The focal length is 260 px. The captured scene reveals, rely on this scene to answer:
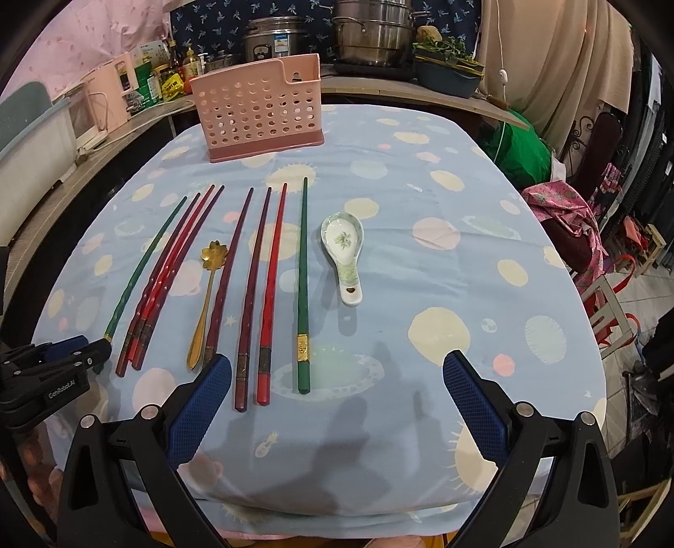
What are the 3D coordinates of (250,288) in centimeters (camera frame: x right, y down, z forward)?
(-7.1, 0.4, 20.0)

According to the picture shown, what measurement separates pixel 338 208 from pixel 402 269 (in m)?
0.096

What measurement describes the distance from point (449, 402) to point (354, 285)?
0.111 meters

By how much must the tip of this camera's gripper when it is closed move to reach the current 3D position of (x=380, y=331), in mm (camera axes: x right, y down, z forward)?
(28, -3, 50)

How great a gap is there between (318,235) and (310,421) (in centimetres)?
16.0

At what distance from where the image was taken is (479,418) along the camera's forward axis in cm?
7.4

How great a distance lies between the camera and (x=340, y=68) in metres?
0.646

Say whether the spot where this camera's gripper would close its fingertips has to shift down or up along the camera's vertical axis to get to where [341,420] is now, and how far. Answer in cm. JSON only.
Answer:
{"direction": "down", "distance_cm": 4.7}

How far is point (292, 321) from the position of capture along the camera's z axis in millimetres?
186

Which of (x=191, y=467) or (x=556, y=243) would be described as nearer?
(x=191, y=467)

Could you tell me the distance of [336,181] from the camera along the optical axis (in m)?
0.289

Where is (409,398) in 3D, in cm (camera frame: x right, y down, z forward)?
(4.5, 7.3, 15.0)

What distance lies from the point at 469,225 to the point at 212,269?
25.7 centimetres

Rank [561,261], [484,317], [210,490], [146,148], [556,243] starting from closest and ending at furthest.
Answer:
[210,490] < [484,317] < [561,261] < [146,148] < [556,243]

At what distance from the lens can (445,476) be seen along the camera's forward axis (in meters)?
0.117

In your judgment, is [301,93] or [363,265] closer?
[363,265]

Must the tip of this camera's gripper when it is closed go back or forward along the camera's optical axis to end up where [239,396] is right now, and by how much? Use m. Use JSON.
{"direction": "forward", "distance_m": 0.019}

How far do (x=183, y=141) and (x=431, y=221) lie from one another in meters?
0.539

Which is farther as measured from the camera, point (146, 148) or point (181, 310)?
point (146, 148)

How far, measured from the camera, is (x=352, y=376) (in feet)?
0.527

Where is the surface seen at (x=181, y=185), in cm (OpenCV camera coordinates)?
(-22.9, -14.2, 31.0)

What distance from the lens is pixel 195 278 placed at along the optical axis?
0.210 meters

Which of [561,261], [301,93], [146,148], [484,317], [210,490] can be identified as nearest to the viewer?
[210,490]

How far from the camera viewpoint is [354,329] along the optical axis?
18.1 centimetres

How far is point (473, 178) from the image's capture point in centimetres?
30.9

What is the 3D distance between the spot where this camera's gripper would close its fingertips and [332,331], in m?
0.051

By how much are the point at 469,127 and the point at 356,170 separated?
0.662 meters
